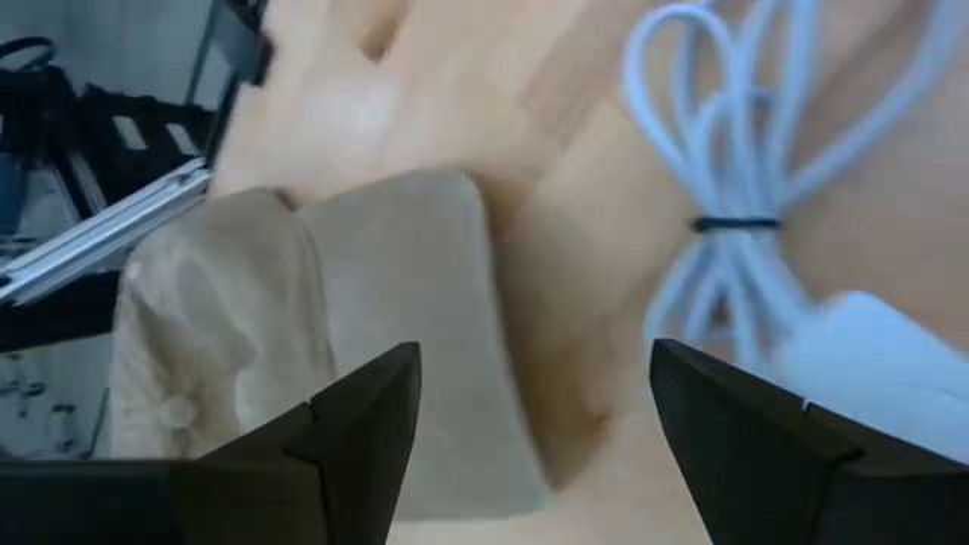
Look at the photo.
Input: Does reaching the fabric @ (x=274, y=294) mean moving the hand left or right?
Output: left
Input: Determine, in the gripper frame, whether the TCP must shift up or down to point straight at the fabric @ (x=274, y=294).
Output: down
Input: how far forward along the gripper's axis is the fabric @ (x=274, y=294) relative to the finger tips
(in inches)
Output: 3.6 in
